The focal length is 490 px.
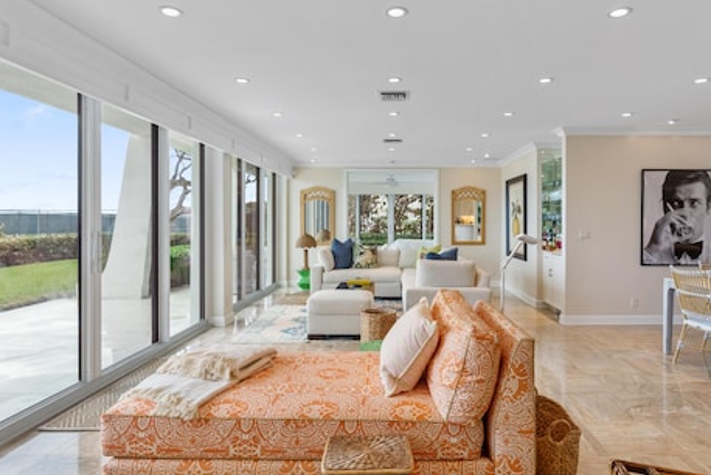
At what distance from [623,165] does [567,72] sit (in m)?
2.89

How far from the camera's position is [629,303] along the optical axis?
6.14 metres

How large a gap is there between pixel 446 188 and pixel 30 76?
26.4ft

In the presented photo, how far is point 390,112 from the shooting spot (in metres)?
5.43

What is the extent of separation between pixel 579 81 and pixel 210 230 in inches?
176

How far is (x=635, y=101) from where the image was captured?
471 centimetres

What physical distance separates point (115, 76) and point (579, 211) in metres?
5.29

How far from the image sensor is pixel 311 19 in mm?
2937

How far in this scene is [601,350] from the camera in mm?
4934

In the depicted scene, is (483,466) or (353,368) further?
(353,368)

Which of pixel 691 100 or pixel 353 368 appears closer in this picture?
pixel 353 368

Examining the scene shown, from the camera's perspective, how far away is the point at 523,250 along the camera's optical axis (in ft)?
27.5

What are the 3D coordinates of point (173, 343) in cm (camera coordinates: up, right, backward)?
(-109, -186, -528)

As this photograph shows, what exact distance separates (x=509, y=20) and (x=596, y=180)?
395 cm

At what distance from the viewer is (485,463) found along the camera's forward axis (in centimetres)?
208

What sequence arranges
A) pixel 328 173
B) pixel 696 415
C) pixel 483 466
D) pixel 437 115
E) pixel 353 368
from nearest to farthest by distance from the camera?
1. pixel 483 466
2. pixel 353 368
3. pixel 696 415
4. pixel 437 115
5. pixel 328 173

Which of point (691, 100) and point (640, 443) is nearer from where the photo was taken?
point (640, 443)

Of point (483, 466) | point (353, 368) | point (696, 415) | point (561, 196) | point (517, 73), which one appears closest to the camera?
point (483, 466)

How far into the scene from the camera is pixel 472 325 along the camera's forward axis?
2.20m

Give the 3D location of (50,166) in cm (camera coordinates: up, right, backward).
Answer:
(49, -207, -355)

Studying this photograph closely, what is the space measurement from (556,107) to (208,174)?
4.15 m

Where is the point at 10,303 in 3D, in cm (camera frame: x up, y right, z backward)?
(-41, -213, -327)

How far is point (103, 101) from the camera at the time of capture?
3.74 metres
